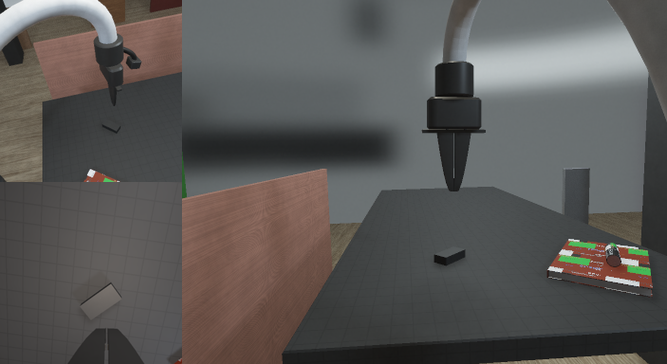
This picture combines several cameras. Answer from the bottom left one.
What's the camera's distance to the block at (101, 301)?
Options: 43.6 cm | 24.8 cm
24.8 cm
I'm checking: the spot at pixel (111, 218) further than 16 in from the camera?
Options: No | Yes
No
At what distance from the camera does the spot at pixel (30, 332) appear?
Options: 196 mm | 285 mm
285 mm
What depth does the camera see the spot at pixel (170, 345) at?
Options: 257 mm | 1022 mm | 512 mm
257 mm
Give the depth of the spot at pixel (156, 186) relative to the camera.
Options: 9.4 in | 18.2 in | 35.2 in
9.4 in
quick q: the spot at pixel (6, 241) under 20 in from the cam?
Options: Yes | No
Yes
